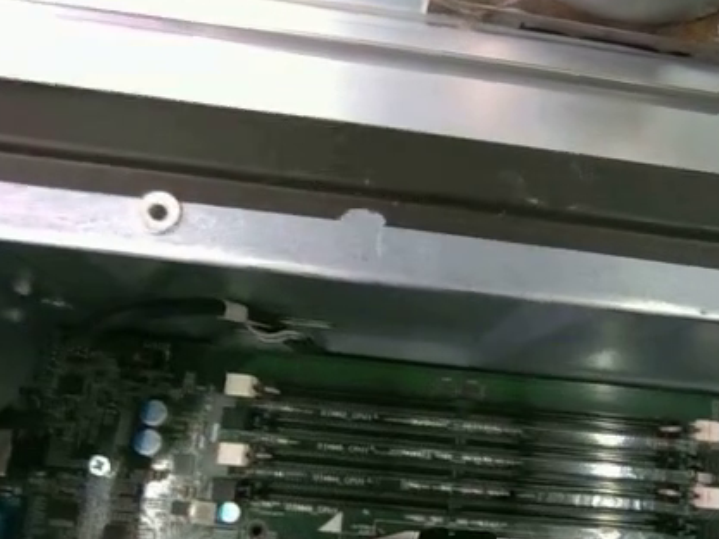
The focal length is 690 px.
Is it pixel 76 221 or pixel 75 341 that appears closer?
pixel 76 221

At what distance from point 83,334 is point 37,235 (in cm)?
15.3

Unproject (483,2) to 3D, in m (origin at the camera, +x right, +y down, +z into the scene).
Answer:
(0.050, -0.107, 0.277)

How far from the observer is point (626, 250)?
0.263 ft

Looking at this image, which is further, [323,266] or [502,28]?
[502,28]

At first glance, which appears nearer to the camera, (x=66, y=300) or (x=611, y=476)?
(x=66, y=300)

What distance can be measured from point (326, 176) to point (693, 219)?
44 mm

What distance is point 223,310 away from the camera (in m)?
0.180

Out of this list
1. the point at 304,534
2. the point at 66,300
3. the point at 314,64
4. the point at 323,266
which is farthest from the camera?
the point at 314,64

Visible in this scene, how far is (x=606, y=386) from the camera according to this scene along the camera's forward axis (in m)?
0.222

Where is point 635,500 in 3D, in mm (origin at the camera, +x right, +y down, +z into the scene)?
(90, 76, 214)

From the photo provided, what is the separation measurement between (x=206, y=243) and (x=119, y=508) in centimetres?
16.3

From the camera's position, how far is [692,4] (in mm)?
268

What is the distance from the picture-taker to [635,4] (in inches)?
10.51

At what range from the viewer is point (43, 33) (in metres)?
0.262

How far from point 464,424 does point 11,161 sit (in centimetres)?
16.9

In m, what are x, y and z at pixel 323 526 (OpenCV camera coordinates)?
(-0.011, 0.081, 0.212)

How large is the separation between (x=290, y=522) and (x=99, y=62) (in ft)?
0.585

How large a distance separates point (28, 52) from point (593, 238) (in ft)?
0.796

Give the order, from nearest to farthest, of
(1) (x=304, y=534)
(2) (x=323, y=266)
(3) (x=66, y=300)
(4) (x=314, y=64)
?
1. (2) (x=323, y=266)
2. (3) (x=66, y=300)
3. (1) (x=304, y=534)
4. (4) (x=314, y=64)

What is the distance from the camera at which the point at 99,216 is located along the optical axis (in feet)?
0.260

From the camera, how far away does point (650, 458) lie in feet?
0.711

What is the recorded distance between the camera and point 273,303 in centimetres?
17.7
